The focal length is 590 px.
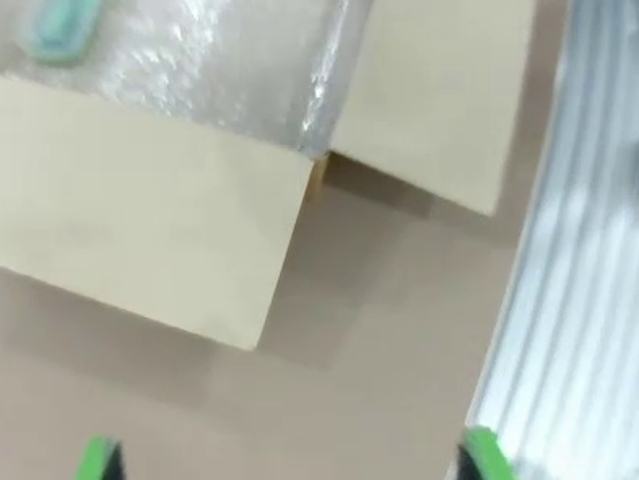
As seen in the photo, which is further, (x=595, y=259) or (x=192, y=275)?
(x=595, y=259)

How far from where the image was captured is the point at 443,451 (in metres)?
0.428

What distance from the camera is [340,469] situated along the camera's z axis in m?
0.421

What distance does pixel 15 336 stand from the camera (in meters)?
0.426

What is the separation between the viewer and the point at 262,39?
476 mm

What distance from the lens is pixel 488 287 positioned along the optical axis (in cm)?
45.7

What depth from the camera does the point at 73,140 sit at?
14.37 inches

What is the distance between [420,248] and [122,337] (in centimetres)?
24.2

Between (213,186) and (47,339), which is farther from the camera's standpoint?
(47,339)

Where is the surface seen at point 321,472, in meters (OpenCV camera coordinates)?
(0.003, 0.174, 0.420)

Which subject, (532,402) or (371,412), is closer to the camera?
(371,412)

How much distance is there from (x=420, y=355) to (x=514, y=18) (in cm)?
26.8

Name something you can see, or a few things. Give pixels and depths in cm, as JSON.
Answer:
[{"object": "box", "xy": [88, 210], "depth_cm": 36.5}]

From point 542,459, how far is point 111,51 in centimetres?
58.5

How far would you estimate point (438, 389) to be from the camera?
1.437 ft

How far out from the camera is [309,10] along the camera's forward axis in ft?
1.581

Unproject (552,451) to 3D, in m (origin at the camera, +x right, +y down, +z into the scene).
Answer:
(0.254, 0.223, 0.574)

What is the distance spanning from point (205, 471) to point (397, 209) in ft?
0.826
